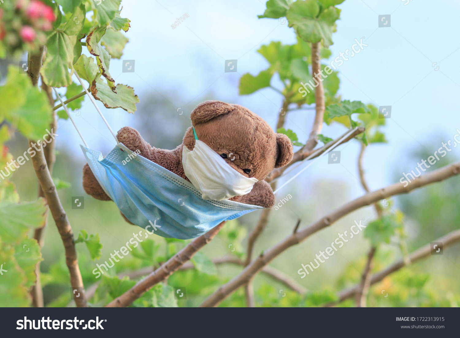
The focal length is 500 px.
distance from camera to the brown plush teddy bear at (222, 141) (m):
0.397
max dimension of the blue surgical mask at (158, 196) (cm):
16.2
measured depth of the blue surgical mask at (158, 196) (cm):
42.6
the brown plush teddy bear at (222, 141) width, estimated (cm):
8.1
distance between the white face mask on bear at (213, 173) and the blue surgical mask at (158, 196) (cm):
6.4
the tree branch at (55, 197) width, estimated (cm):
1.1
